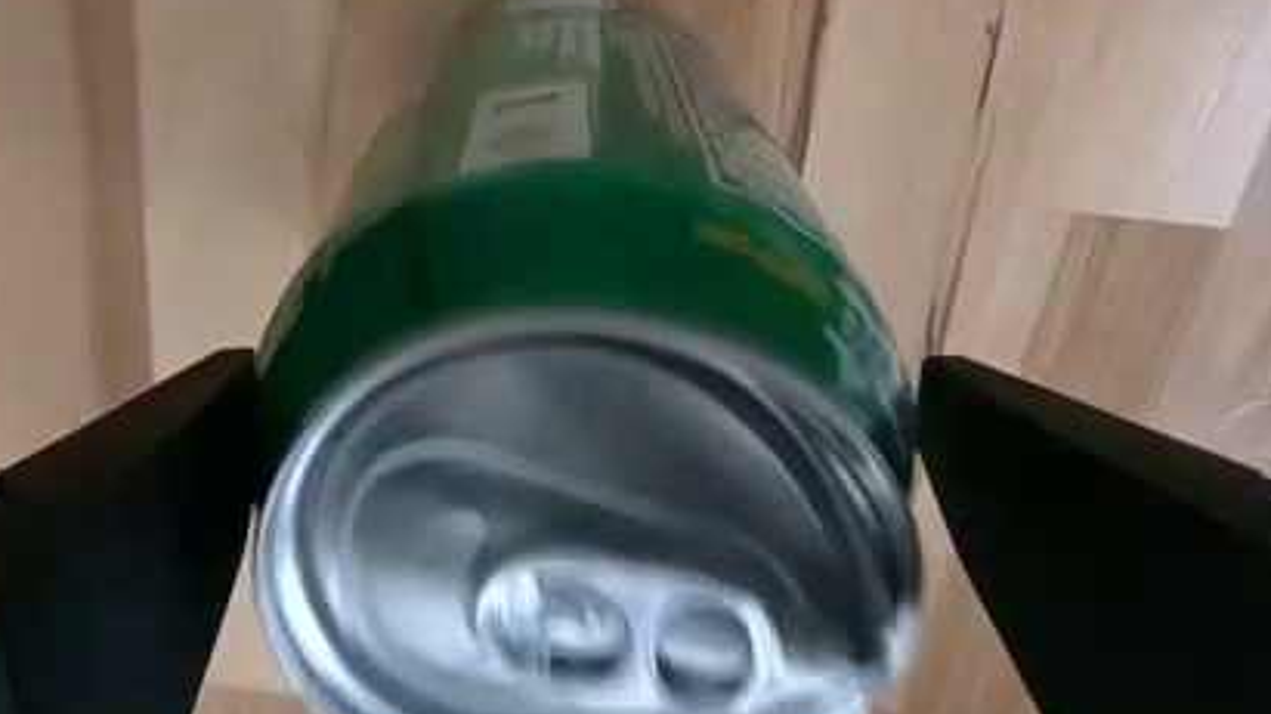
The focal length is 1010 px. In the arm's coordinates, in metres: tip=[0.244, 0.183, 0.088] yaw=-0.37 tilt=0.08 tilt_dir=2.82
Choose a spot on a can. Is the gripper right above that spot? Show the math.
Can: pixel (586, 557)
Spot straight below the gripper: (617, 390)
Gap right in the picture ≈ -0.003 m
Gap up in the picture ≈ 0.001 m
Picture right, in the arm's axes = (cos(yaw), sin(yaw)) = (cos(-0.37), sin(-0.37)) = (0.932, -0.362)
Picture up, in the arm's axes = (-sin(yaw), cos(yaw)) = (0.362, 0.932)
Move = gap right * picture right + gap up * picture up = -0.003 * (0.932, -0.362) + 0.001 * (0.362, 0.932) = (-0.002, 0.002) m
Target = tip + move = (0.244, 0.183) + (-0.002, 0.002) = (0.242, 0.185) m
Length of the move = sqrt((-0.002)^2 + 0.002^2) = 0.003 m
Lined up (within 0.02 m)? 0.003 < 0.02, so yes
